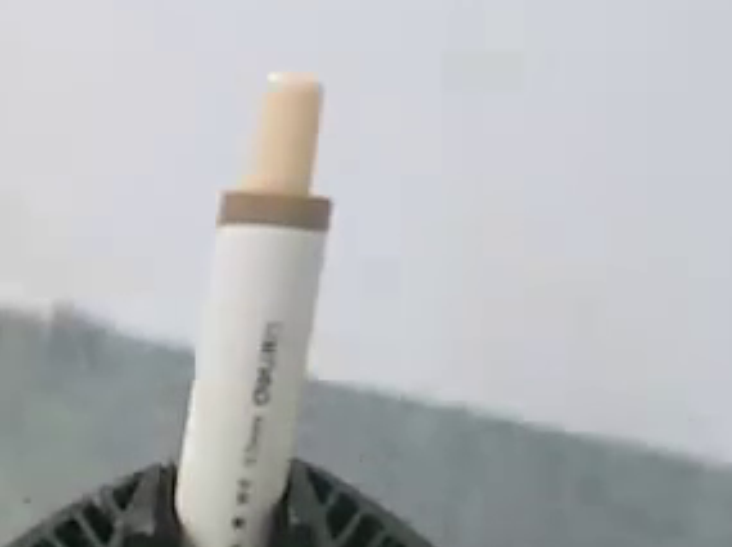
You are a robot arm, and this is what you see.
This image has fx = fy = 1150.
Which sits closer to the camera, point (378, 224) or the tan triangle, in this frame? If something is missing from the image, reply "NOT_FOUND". NOT_FOUND
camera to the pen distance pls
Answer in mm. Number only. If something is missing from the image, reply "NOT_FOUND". 123
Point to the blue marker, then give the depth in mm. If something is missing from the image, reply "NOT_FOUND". NOT_FOUND
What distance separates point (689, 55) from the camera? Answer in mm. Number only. 482
